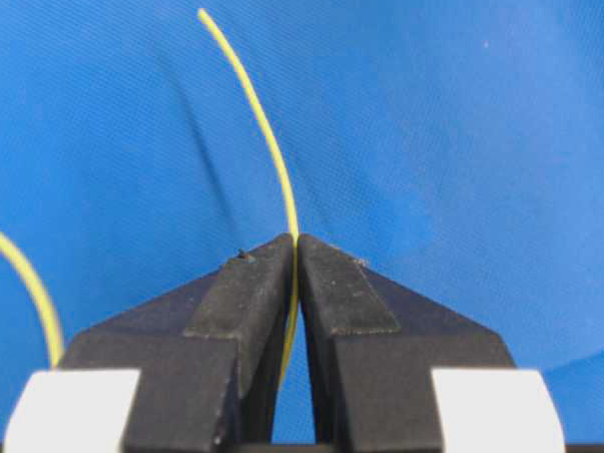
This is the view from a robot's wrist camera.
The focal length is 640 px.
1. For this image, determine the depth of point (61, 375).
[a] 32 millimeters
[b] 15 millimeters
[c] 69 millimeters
c
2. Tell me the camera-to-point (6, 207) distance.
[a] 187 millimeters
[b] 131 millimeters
a
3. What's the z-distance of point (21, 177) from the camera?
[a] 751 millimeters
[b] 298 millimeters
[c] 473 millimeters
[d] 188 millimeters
d
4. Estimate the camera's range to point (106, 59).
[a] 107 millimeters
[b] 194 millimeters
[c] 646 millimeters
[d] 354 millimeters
b
